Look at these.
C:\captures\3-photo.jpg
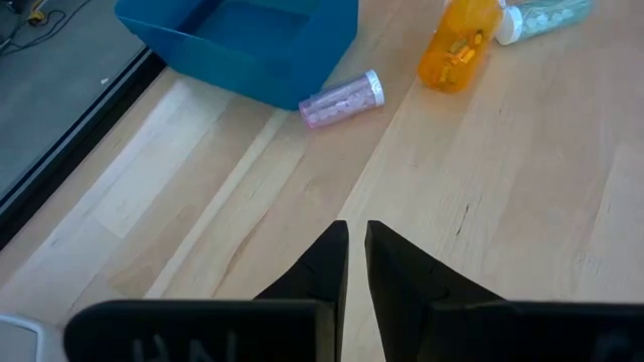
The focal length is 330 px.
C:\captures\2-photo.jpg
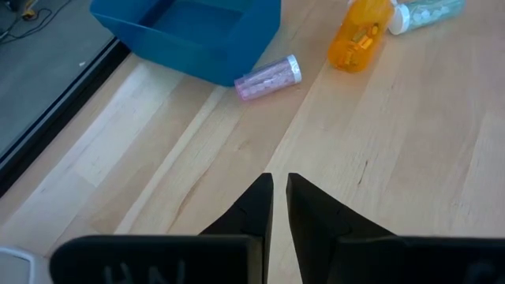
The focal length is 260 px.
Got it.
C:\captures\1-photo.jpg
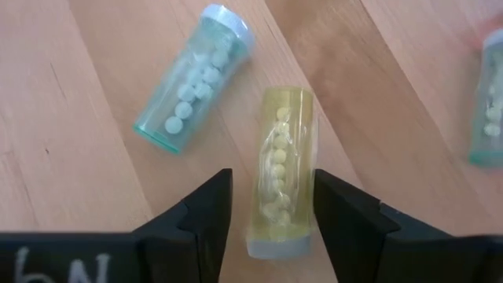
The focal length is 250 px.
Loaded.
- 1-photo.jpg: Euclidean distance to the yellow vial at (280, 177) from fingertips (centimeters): 0.5
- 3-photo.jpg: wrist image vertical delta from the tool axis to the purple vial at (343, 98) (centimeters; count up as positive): 3.3
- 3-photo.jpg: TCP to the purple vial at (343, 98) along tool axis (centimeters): 15.5
